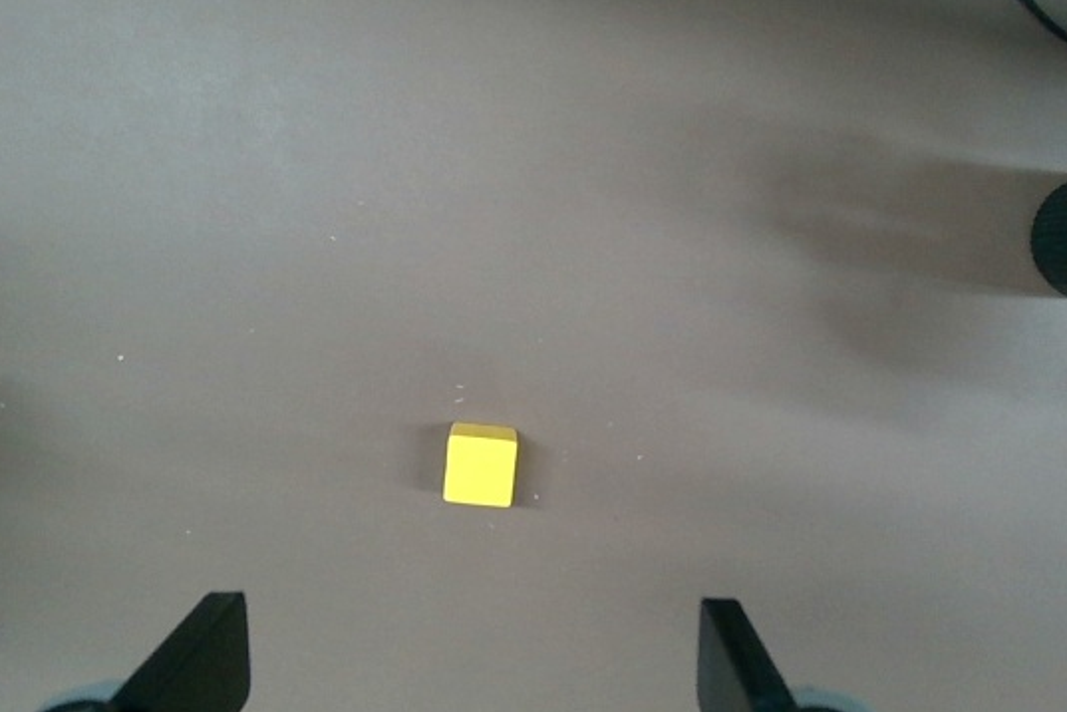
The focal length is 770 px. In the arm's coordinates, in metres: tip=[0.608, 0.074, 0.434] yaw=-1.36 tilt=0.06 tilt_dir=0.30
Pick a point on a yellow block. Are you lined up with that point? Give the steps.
Yellow block: pixel (479, 452)
Where the gripper would land: (515, 382)
Error right in the picture ≈ -0.025 m
Error up in the picture ≈ -0.044 m
Picture right, in the arm's axes = (cos(yaw), sin(yaw)) = (cos(-1.36), sin(-1.36)) = (0.209, -0.978)
Picture up, in the arm's axes = (-sin(yaw), cos(yaw)) = (0.978, 0.209)
Move = error right × picture right + error up × picture up = -0.025 × (0.209, -0.978) + (-0.044) × (0.978, 0.209) = (-0.048, 0.015) m
New position = tip + move = (0.608, 0.074) + (-0.048, 0.015) = (0.560, 0.089) m
Length of the move = √((-0.048)² + 0.015²) = 0.050 m
Lined up (within 0.02 m)? 0.050 ≥ 0.02, so no
